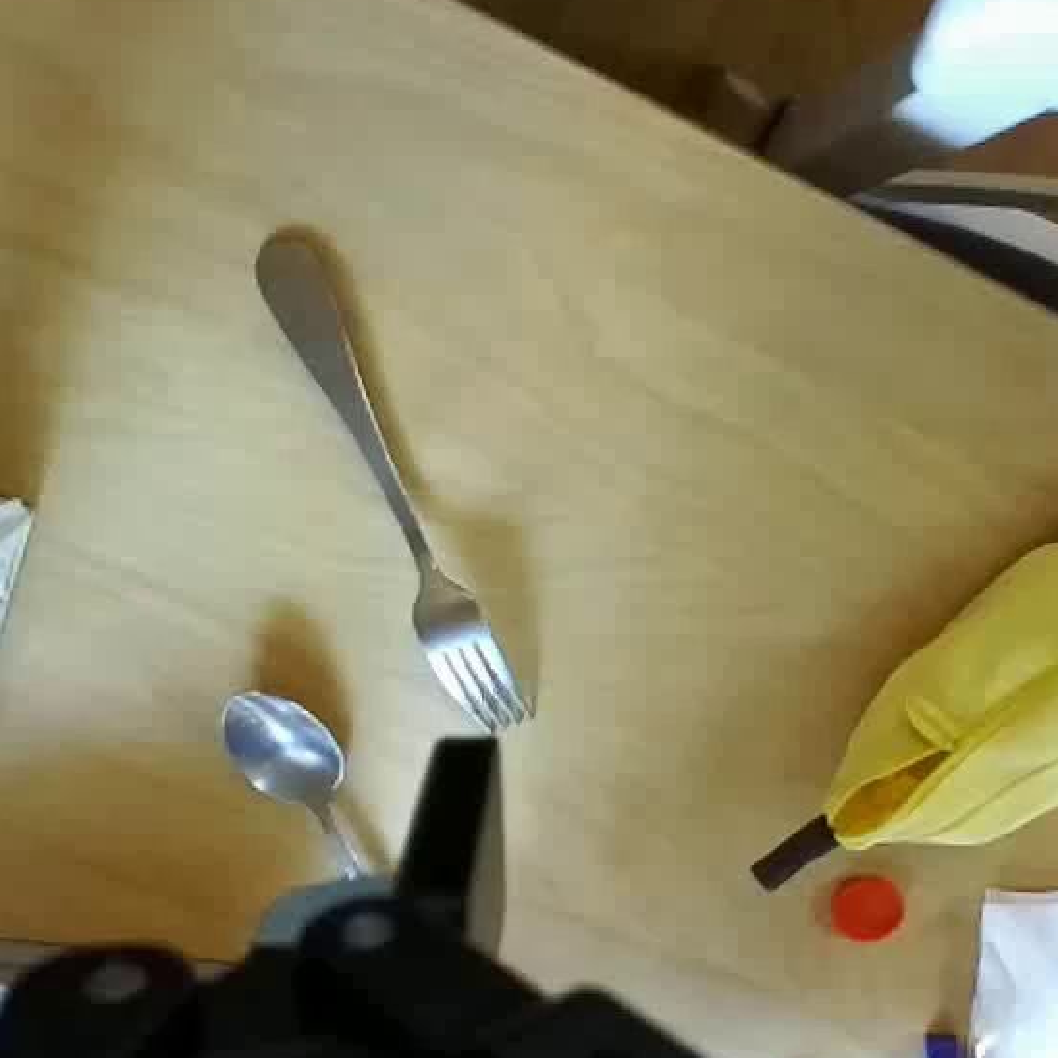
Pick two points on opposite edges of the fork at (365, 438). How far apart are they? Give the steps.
Real size ~ 21.2 cm
Edges: (272, 235), (499, 729)
Size in the image = sqrt((499 - 272)**2 + (729 - 235)**2) = 544 px
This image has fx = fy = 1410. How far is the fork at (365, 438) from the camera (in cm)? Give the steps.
Distance = focal length * real size / size in the image = 1410 * 21.2 / 544 = 54.9 cm
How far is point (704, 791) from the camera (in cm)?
60.1
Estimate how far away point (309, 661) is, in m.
0.573
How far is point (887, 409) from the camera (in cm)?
53.8
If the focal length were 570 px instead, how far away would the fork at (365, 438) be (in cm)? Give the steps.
Distance = focal length * real size / size in the image = 570 * 21.2 / 544 = 22.2 cm
